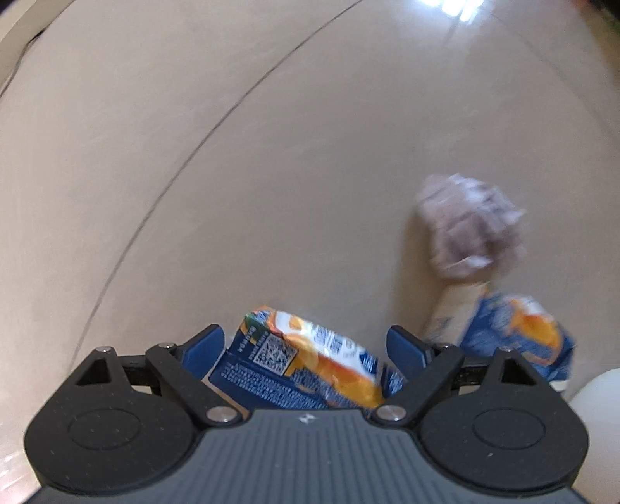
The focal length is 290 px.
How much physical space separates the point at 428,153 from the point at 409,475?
0.552ft

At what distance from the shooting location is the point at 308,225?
0.161 meters

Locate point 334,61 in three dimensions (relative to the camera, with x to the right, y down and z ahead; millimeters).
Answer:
(15, -138, 175)

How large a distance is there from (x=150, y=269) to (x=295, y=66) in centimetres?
16.8

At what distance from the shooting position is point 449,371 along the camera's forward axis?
0.254ft

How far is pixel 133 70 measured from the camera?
7.32 inches

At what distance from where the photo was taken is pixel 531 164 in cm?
16.2

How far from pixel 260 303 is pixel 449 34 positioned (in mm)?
263

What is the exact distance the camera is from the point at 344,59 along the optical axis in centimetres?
17.5

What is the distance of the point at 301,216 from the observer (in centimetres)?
16.2

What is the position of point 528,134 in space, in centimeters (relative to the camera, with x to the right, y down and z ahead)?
(16.6, -9.3, 16.5)

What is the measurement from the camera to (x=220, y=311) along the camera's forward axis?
0.513ft

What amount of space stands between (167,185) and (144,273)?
0.057 m

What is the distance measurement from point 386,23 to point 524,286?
0.227 meters

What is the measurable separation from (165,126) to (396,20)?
20.4 centimetres

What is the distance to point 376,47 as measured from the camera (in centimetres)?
17.6

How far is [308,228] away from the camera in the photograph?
161mm

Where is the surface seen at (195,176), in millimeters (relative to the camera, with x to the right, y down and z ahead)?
(-73, -49, 168)
